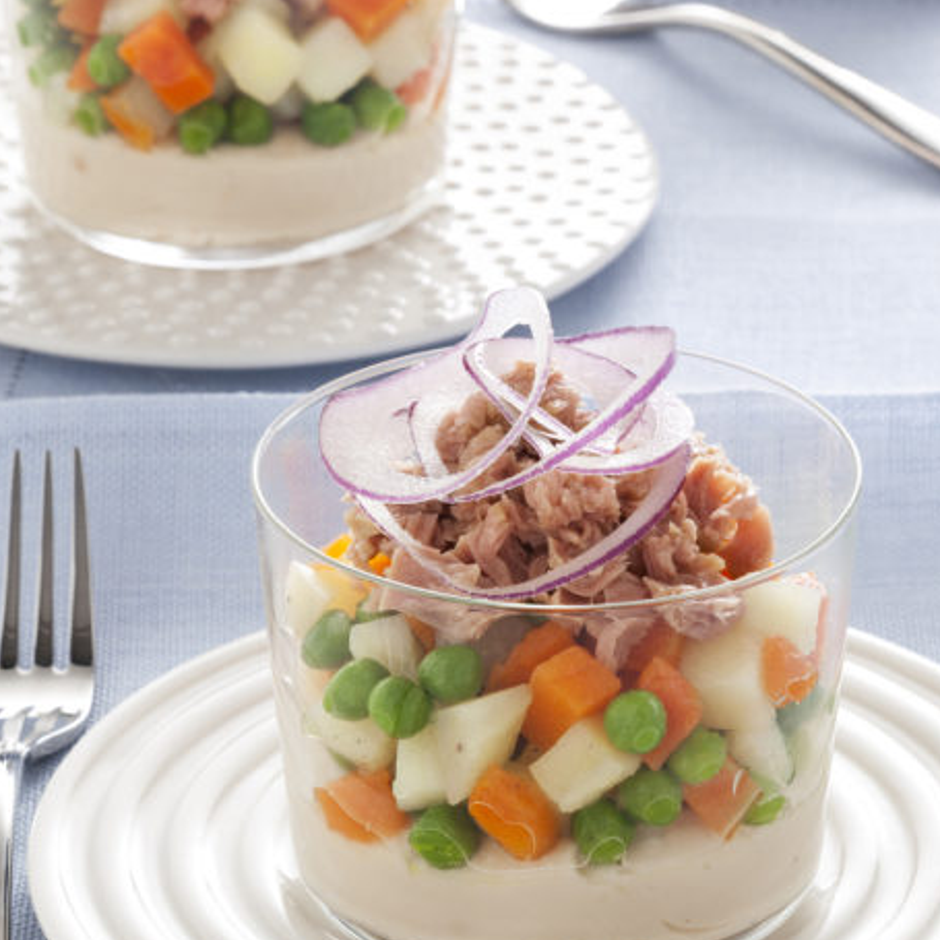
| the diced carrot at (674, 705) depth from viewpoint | 19.4 in. |
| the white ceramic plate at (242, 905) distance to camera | 21.0 in. |
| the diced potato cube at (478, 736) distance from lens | 19.3 in. |
